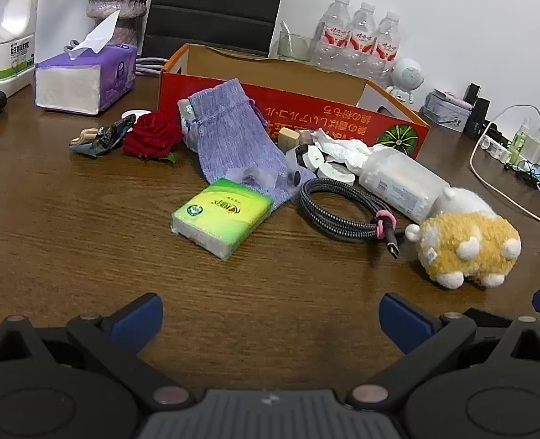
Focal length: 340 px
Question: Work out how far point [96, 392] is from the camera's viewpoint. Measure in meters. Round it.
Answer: 0.05 meters

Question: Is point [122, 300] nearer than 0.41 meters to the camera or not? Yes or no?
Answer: yes

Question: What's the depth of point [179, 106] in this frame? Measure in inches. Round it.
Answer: 12 inches

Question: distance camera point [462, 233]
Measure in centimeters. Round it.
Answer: 23 centimeters

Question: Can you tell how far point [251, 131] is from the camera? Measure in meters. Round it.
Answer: 0.33 meters

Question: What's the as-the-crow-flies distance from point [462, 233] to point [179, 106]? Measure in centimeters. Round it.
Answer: 28 centimeters

